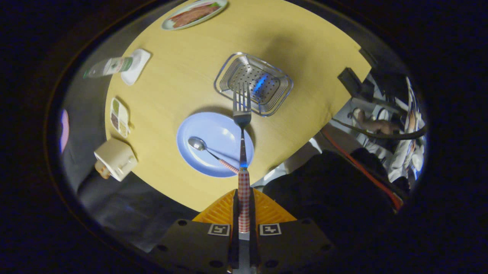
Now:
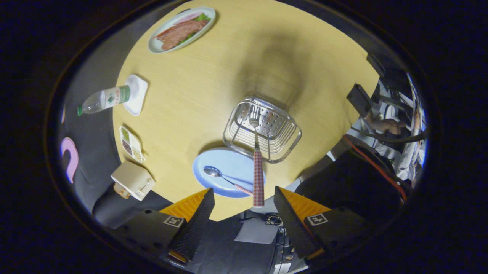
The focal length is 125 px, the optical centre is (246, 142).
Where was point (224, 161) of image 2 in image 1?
[211, 129]
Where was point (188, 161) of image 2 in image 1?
[173, 131]
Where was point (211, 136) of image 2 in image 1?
[202, 101]
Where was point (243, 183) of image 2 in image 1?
[229, 159]
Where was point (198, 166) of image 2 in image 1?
[182, 136]
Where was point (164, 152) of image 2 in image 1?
[150, 122]
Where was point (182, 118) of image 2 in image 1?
[175, 85]
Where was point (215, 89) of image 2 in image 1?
[213, 59]
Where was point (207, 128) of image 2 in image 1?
[199, 95]
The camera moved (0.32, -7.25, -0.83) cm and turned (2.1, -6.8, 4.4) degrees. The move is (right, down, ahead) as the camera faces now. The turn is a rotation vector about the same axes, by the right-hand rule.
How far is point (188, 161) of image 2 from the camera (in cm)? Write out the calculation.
Match in image 1: (173, 131)
Lens distortion: too large to triangulate
Depth by eye ≈ 34.2 cm
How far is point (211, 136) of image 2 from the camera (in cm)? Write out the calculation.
Match in image 1: (202, 101)
Lens distortion: too large to triangulate
Depth by eye ≈ 29.2 cm
